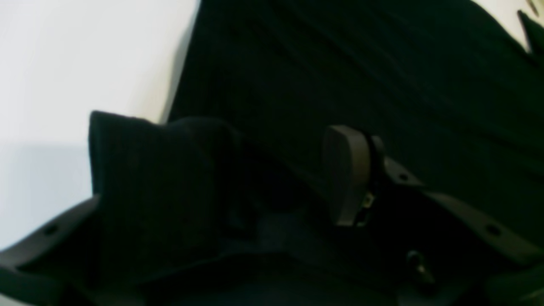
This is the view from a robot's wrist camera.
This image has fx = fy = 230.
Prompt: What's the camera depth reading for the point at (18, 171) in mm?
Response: 115 millimetres

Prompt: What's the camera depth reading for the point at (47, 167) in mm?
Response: 118 millimetres

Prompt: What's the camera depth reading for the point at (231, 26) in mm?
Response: 176 millimetres

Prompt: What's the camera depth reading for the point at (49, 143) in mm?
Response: 121 millimetres

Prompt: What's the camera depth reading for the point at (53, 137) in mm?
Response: 122 millimetres

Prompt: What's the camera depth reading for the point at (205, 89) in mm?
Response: 160 millimetres

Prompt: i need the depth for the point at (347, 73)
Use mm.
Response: 210 millimetres

